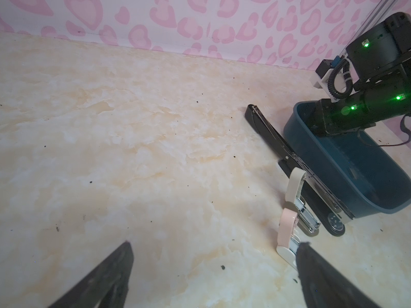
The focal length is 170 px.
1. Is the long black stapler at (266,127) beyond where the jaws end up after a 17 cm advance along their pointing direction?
Yes
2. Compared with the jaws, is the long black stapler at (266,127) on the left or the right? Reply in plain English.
Aligning the TCP with the long black stapler at (266,127) requires a shift to the right.
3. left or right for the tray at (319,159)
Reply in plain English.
Aligning the TCP with the tray at (319,159) requires a shift to the right.
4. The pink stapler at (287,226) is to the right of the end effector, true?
Yes
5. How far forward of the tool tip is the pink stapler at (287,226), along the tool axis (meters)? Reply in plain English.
Ignoring sideways offset, the pink stapler at (287,226) is ahead of the fingertips along the gripper's pointing direction by 0.091 m.
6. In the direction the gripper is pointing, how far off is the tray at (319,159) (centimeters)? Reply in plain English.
Looking down the gripper's axis, the fingertips are behind the tray at (319,159) by 21.6 cm.
